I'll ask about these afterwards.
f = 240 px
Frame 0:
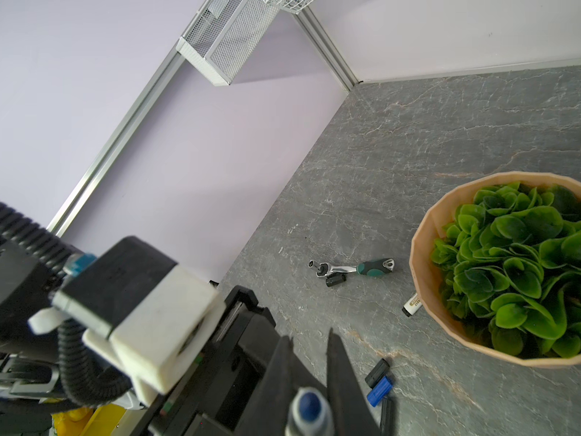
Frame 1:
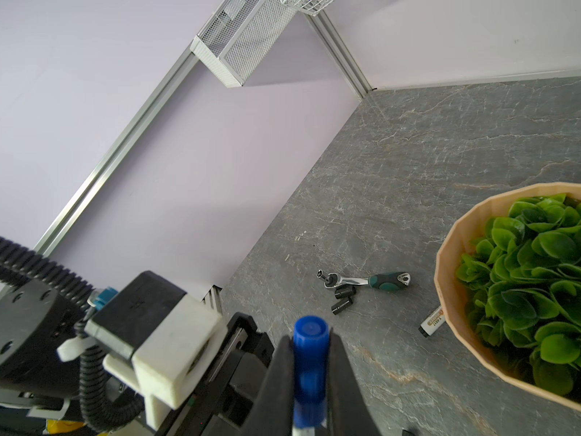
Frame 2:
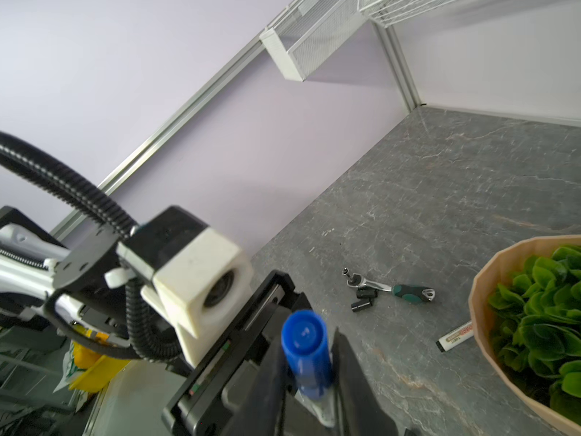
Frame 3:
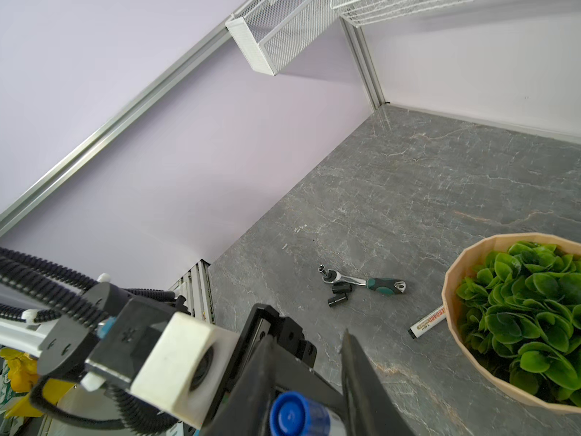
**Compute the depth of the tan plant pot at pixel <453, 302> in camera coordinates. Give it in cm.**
24.9 cm

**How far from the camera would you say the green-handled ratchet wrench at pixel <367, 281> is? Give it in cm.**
41.2 cm

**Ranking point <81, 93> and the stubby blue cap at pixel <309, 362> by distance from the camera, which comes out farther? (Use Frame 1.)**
point <81, 93>

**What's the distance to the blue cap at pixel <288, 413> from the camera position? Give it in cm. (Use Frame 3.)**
7.6 cm

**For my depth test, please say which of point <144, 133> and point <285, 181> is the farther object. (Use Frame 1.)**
point <285, 181>

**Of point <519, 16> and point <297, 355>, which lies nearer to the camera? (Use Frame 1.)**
point <297, 355>

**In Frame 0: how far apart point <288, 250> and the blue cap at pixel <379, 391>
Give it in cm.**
32.5 cm

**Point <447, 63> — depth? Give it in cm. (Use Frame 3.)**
48.4 cm

